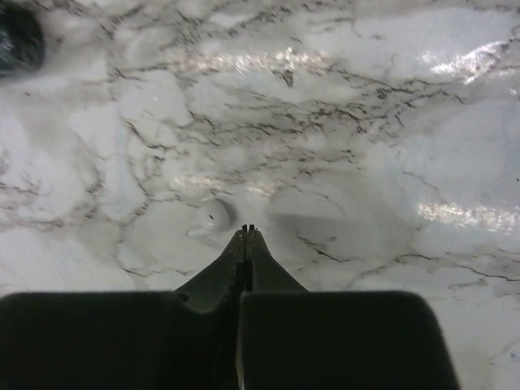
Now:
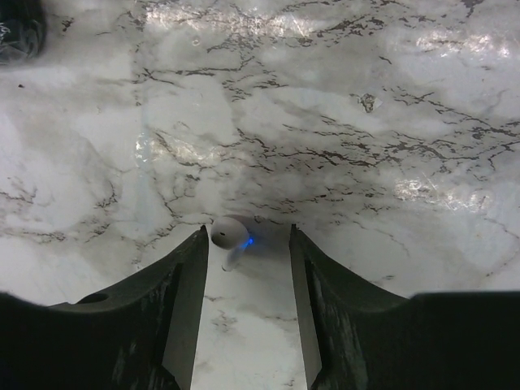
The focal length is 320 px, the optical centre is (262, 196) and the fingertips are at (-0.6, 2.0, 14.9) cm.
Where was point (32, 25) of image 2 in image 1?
[32, 42]
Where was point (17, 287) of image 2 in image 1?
[28, 275]
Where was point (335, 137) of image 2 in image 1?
[267, 110]
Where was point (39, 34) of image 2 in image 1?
[38, 50]
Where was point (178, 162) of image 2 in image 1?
[146, 145]
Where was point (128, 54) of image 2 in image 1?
[104, 58]
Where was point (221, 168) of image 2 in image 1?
[180, 148]
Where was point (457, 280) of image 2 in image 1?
[391, 237]
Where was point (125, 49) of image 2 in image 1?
[101, 55]
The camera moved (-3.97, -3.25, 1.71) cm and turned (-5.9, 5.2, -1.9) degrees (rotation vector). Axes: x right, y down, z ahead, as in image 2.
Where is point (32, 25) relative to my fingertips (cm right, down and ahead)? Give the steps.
In image 1: (32, 42)
Lens distortion: small
With the camera's turn undone = (32, 42) rotated by (5.9, -5.2, 1.9) degrees = (-25, -24)
Disparity in x = -25 - 32 = -57 px
Pixels from centre = -25 - 262 = -287 px
Depth = (focal length × move right - pixels from centre × move ahead) / disparity = (320 × (-3.97) - (-287) × 1.71) / (-57) = (-1270.4 - (-490.77)) / (-57) = -779.63 / (-57) = 13.7 cm
Right of the camera ≈ -10.0 cm
Down from the camera ≈ -7.4 cm
From the fingertips = (right, down, depth) - fingertips = (-10.0, -7.4, 13.7) - (-0.6, 2.0, 14.9) = (-9.4, -9.4, -1.2) cm
Is that point where the fingertips would close? no
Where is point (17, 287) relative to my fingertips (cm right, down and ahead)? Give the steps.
In image 1: (28, 275)
Lens distortion: small
With the camera's turn undone = (28, 275) rotated by (5.9, -5.2, 1.9) degrees = (-17, 237)
Disparity in y = 237 - 287 = -50 px
Pixels from centre = 237 - 196 = 41 px
Depth = (focal length × move down - pixels from centre × move ahead) / disparity = (320 × (-3.25) - 41 × 1.71) / (-50) = (-1040 - 70.11) / (-50) = -1110.11 / (-50) = 22.2 cm
Right of the camera ≈ -17.2 cm
Down from the camera ≈ 6.4 cm
From the fingertips = (right, down, depth) - fingertips = (-17.2, 6.4, 22.2) - (-0.6, 2.0, 14.9) = (-16.6, 4.4, 7.3) cm
Is that point where the fingertips would close? no
